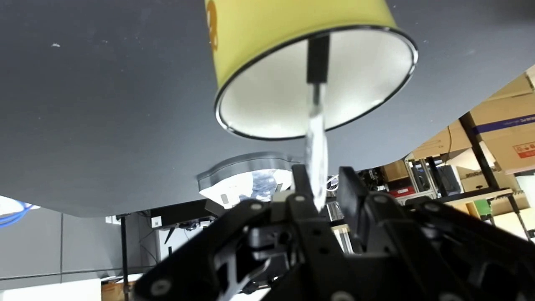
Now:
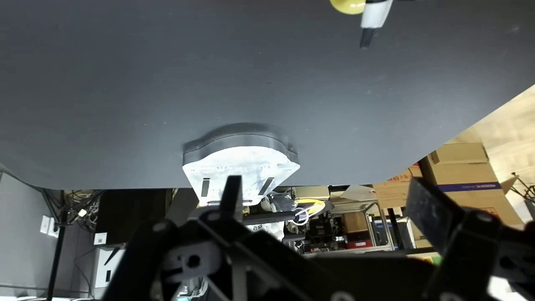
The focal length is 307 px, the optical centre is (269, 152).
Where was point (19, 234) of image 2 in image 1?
[89, 227]
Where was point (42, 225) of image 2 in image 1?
[106, 216]
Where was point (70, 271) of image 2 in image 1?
[138, 251]
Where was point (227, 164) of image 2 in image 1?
[236, 183]
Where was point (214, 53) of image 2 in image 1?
[195, 125]
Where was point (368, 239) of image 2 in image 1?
[410, 186]
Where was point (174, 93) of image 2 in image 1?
[174, 151]
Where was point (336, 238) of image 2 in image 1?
[377, 188]
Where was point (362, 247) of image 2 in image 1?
[404, 195]
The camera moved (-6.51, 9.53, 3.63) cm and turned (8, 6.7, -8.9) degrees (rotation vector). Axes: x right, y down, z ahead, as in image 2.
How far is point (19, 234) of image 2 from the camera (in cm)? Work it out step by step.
Same point in image 1: (89, 227)
Lens distortion: small
Without the rotation = (89, 227) rotated by (-8, -6.7, 8.9) degrees = (13, 247)
Shift in y = 247 - 234 = 13 px
Pixels from centre = 247 - 152 = 95 px
Depth = (focal length * move down - pixels from centre * move ahead) / shift = (307 * 9.53 - 95 * 3.63) / 13 = (2925.71 - 344.85) / 13 = 2580.86 / 13 = 198.5 cm
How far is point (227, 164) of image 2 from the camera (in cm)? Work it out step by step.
Same point in image 1: (236, 183)
Lens distortion: small
Without the rotation = (236, 183) rotated by (-8, -6.7, 8.9) degrees = (190, 220)
Shift in y = 220 - 164 = 56 px
Pixels from centre = 220 - 152 = 68 px
Depth = (focal length * move down - pixels from centre * move ahead) / shift = (307 * 9.53 - 68 * 3.63) / 56 = (2925.71 - 246.84) / 56 = 2678.87 / 56 = 47.8 cm
